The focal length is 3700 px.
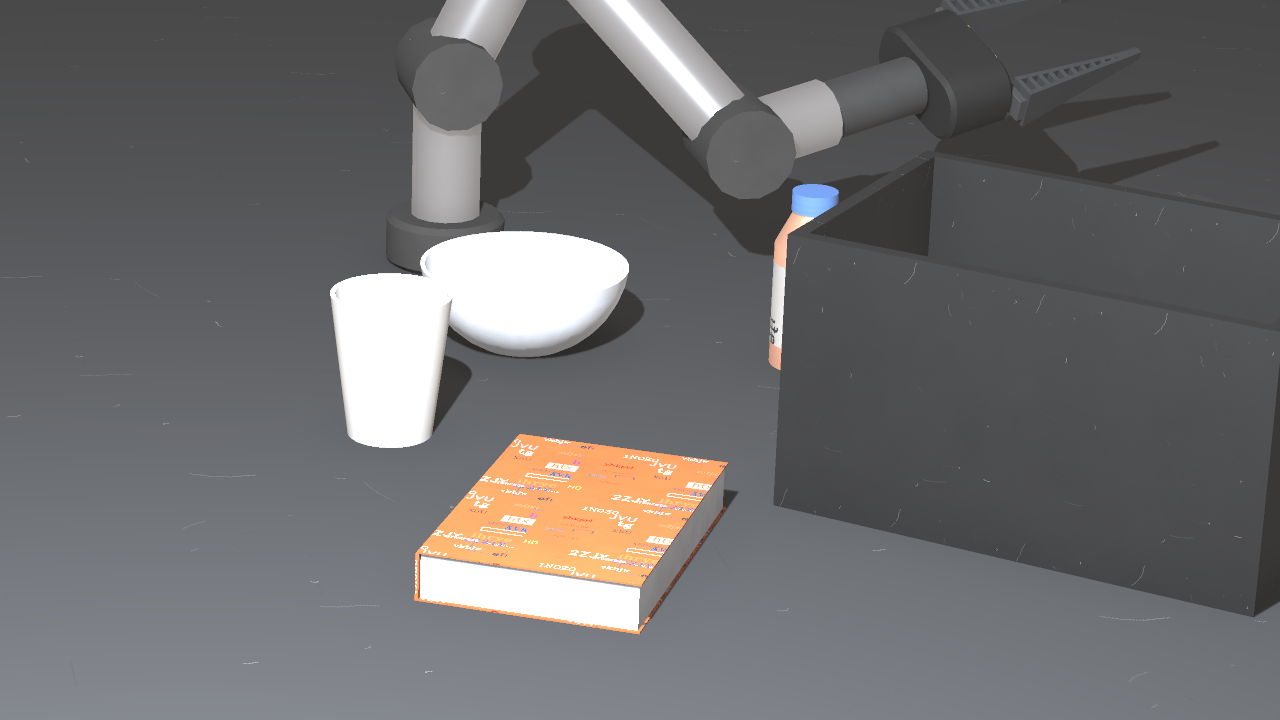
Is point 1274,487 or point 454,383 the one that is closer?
point 1274,487

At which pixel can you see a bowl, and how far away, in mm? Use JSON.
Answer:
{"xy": [527, 272], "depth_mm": 2496}

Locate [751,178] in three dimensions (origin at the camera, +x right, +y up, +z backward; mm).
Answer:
(75, 123, -2501)

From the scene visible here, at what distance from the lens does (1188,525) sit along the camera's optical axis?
2.076 meters

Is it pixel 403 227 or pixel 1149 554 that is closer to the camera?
pixel 1149 554

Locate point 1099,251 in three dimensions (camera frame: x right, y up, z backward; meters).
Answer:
(0.281, 0.066, -2.264)

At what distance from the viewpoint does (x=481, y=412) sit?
2327mm

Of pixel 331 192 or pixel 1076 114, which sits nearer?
pixel 331 192

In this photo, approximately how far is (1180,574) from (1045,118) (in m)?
0.954

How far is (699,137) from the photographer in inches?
98.75

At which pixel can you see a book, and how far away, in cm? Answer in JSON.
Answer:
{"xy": [572, 533], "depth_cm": 207.5}

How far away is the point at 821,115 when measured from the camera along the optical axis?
2.528 m

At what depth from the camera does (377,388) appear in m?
2.247

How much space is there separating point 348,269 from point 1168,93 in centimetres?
82.5

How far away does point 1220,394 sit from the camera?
2.043 meters

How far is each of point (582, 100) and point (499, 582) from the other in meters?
1.007

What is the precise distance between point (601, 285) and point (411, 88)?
0.638 feet

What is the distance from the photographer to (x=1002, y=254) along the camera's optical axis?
229.6 cm

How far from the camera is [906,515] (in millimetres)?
2161
